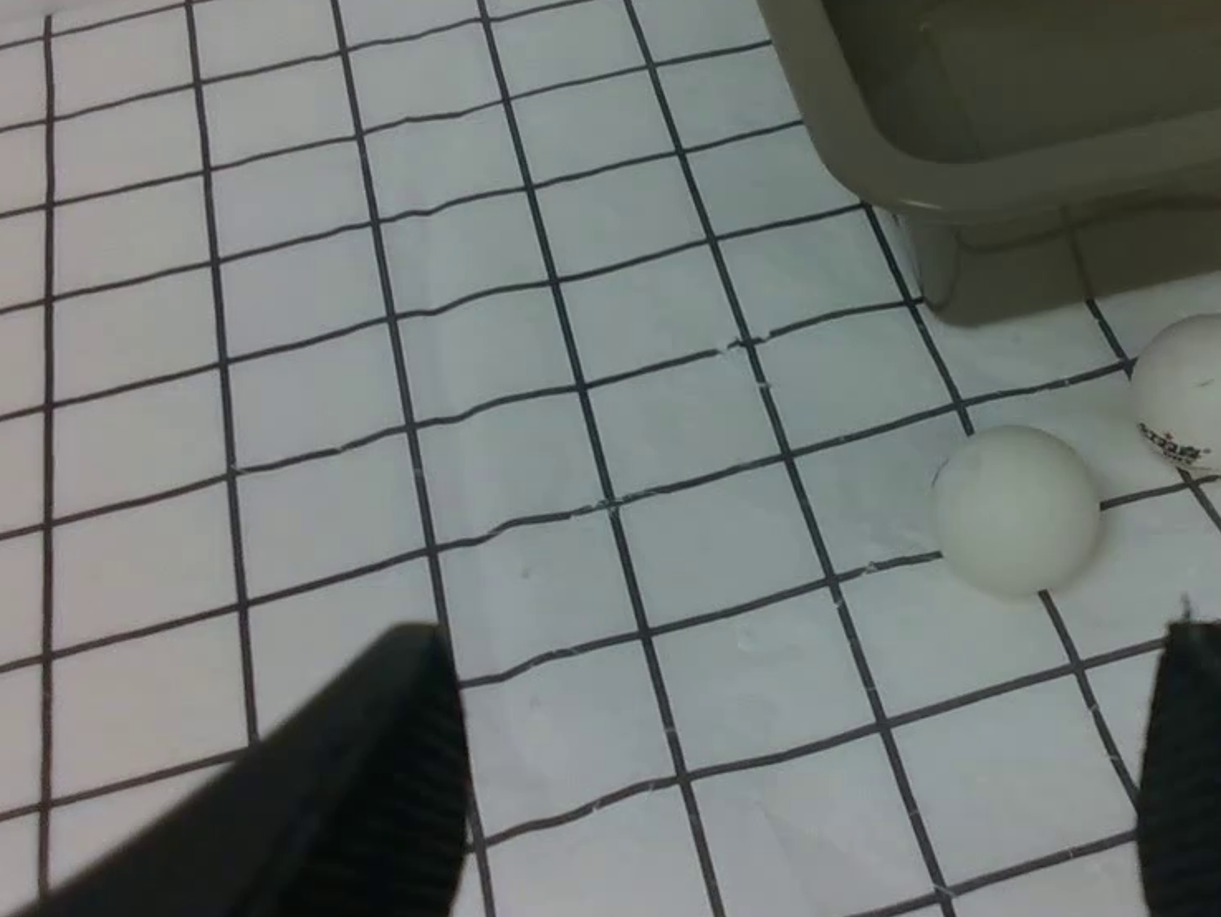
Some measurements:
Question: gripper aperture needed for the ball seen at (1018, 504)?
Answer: approximately 3.9 cm

